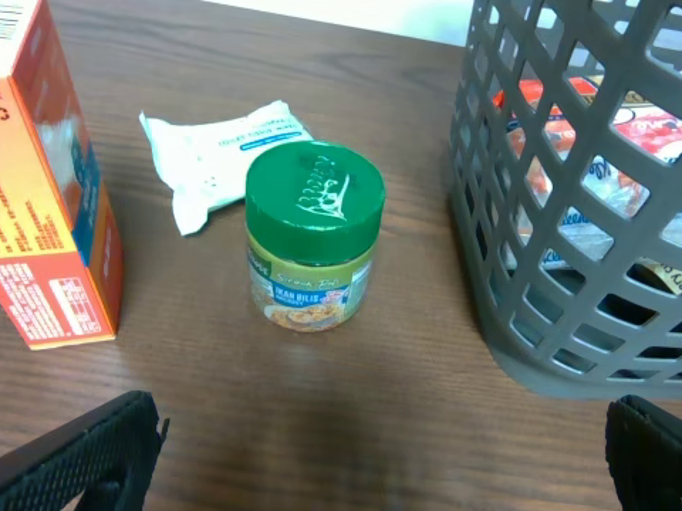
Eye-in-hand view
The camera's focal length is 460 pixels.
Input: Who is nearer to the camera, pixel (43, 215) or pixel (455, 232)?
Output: pixel (43, 215)
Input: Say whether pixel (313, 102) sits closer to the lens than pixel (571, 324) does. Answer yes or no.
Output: no
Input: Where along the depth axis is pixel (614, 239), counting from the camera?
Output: 15.5 centimeters
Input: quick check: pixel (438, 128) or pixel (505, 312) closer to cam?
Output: pixel (505, 312)
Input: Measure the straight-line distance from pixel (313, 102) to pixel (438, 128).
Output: 11.7 centimeters
